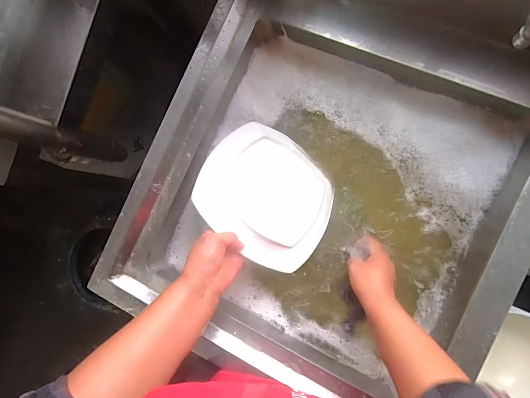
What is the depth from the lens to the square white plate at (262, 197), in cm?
51.6
